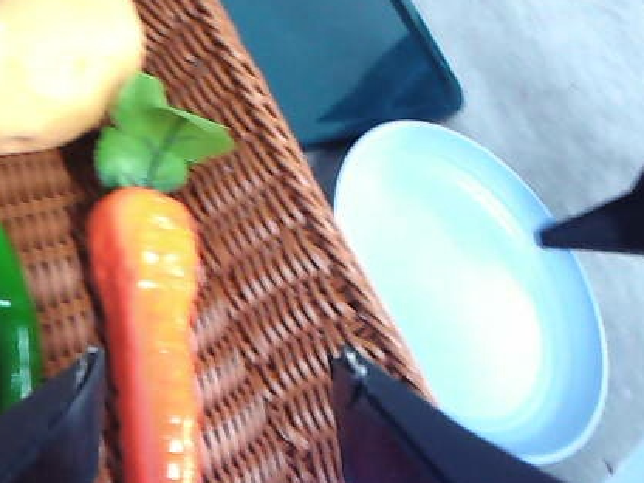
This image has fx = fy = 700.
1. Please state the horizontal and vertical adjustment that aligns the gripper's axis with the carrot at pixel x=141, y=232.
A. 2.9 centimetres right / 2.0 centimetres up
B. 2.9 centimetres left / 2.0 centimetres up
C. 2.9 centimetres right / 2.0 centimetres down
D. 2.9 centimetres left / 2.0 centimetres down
D
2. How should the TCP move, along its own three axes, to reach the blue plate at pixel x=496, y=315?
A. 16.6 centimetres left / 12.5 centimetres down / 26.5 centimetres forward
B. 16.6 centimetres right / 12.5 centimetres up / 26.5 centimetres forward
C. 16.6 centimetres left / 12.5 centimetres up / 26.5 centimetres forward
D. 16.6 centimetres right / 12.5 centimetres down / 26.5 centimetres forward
D
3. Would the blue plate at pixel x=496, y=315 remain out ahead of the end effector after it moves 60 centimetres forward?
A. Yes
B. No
B
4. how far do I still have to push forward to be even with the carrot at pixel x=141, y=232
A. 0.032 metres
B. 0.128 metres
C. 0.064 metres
B
